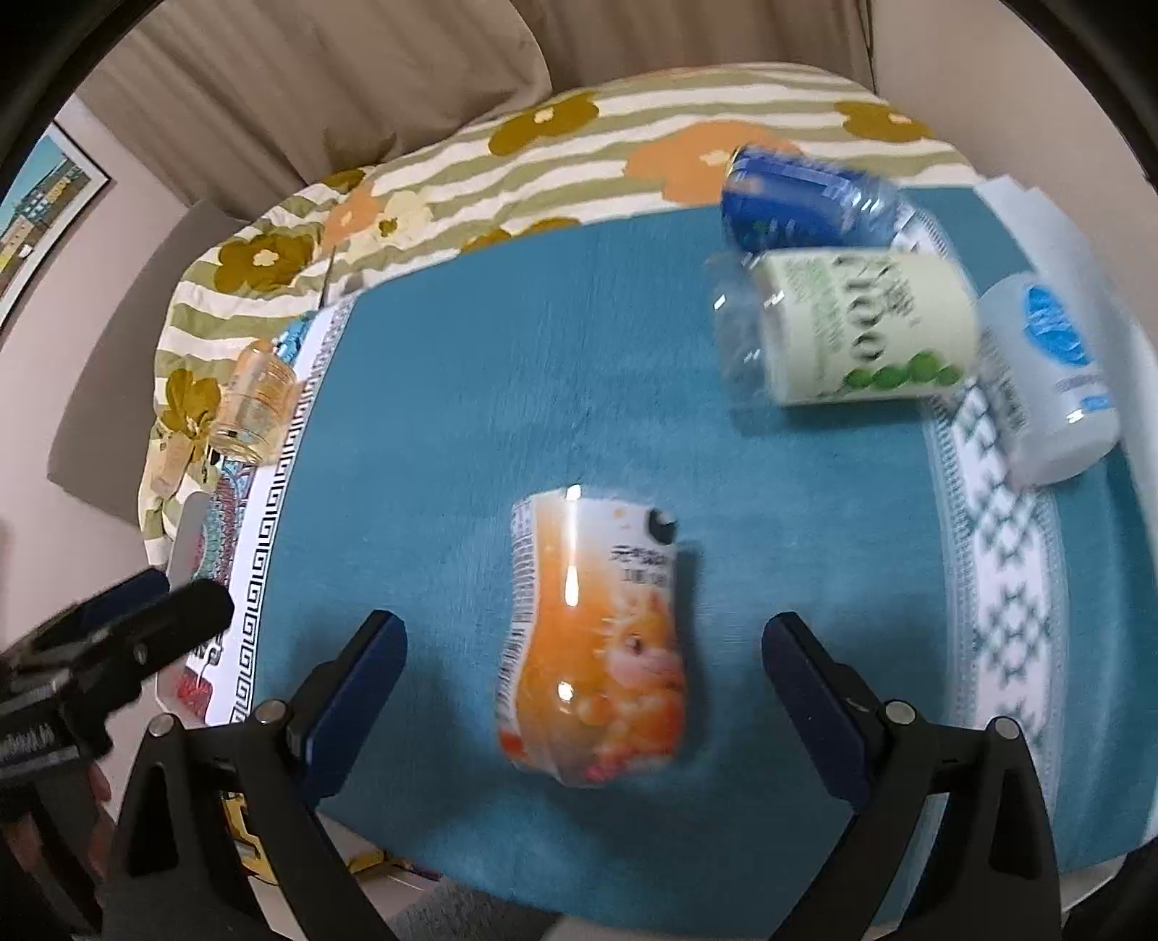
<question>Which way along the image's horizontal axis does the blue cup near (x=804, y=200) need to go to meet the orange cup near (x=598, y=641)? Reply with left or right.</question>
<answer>left</answer>
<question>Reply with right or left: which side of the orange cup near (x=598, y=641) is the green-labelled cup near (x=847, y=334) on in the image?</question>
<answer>right</answer>
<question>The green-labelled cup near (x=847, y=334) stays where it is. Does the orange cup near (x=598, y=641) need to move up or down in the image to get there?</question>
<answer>up</answer>
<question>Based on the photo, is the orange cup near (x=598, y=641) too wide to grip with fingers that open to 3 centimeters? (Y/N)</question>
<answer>Y</answer>
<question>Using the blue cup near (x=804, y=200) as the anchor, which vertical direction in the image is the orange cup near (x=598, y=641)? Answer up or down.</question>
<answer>down</answer>
